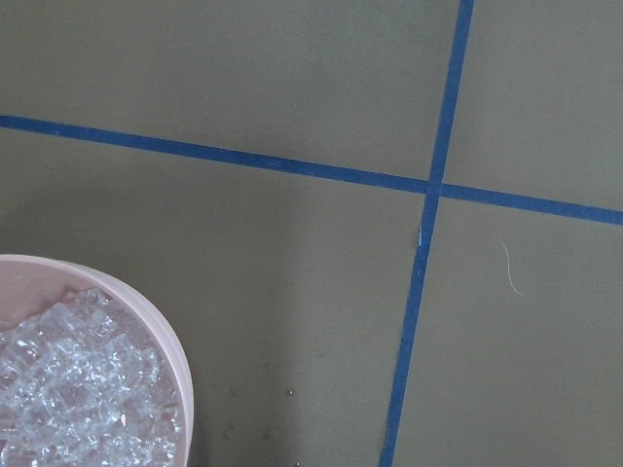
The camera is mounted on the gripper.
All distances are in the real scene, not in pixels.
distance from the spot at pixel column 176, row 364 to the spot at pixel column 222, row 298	9.2 cm.
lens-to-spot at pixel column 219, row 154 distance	34.1 cm.
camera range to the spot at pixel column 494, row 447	34.6 cm.
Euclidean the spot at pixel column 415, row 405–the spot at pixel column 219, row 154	24.3 cm.
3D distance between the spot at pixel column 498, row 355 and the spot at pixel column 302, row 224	18.0 cm.
